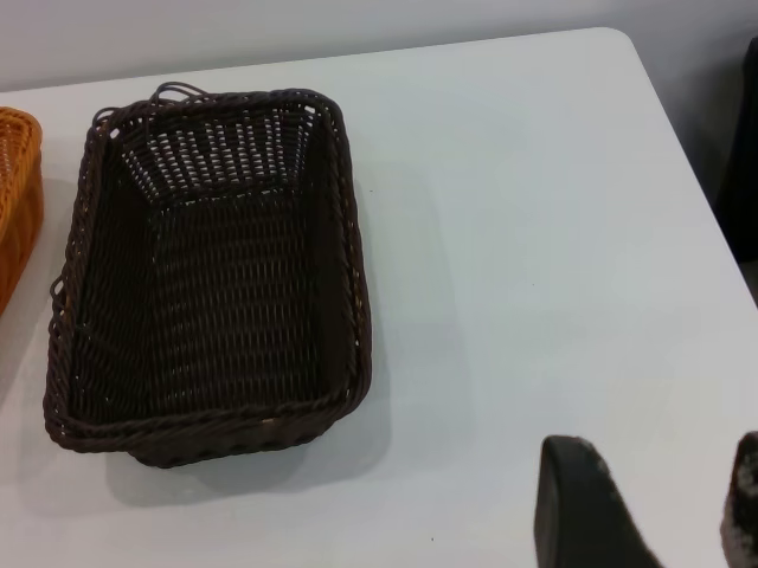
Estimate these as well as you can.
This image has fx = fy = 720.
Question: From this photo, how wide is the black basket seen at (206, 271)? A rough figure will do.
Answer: around 204 millimeters

